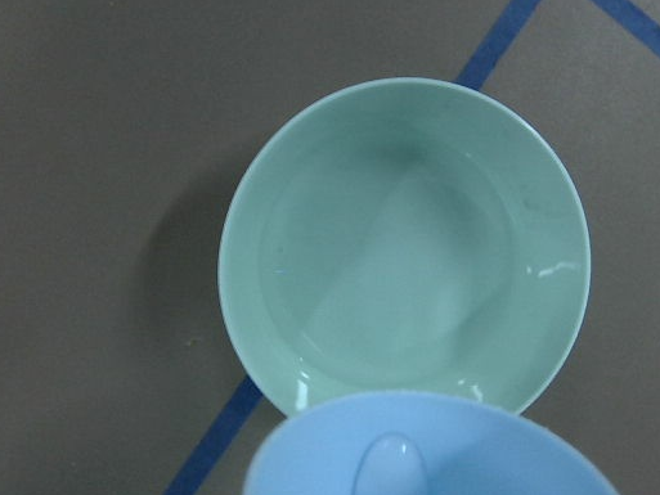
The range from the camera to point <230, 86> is 22.4 cm.
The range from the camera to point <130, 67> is 22.0 cm.
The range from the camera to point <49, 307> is 22.2 cm.
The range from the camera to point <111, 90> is 22.0 cm.
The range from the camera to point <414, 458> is 15.8 cm.
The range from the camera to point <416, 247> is 22.7 cm.
